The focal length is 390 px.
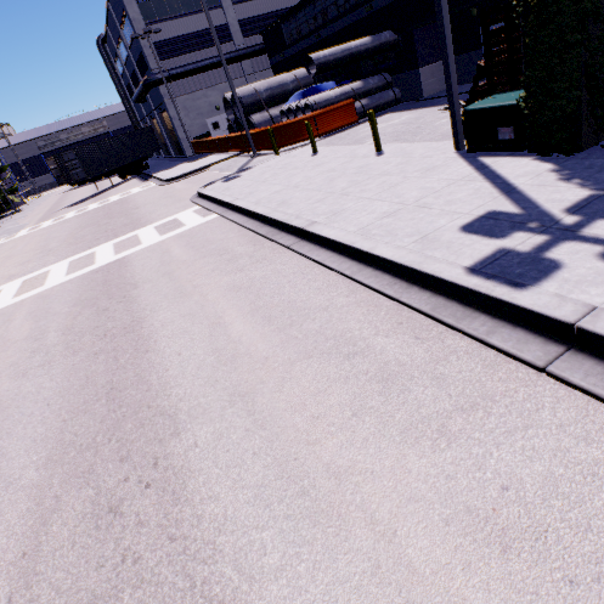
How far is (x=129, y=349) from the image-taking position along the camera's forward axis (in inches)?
232

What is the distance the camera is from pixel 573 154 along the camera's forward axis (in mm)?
6567

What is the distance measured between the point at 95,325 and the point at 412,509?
20.9 feet

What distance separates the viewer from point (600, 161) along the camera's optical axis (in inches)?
238

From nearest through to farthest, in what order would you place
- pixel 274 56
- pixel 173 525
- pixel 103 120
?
1. pixel 173 525
2. pixel 274 56
3. pixel 103 120

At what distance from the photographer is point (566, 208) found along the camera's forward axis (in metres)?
5.06

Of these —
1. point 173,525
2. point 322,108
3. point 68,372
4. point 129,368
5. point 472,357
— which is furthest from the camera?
point 322,108

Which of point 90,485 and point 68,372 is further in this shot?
point 68,372

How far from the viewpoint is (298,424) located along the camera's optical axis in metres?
3.66

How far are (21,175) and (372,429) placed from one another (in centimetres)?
8466

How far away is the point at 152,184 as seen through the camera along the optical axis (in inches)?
990

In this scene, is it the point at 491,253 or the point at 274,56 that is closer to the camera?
the point at 491,253

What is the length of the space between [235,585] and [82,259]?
1183 centimetres

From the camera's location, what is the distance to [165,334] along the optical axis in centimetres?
596

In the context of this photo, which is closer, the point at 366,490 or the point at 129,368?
the point at 366,490

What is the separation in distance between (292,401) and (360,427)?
78 cm

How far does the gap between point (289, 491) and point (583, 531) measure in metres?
1.86

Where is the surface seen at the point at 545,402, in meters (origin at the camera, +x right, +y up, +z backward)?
(1.87, -0.76, -3.11)

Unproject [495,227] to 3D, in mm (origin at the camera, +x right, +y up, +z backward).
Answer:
(2589, 1013, -5188)

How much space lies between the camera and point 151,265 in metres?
9.29

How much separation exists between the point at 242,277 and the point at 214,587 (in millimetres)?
4890

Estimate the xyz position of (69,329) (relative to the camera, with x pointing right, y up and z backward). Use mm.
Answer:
(-4345, -495, -7279)

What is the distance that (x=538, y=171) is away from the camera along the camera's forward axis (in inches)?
252
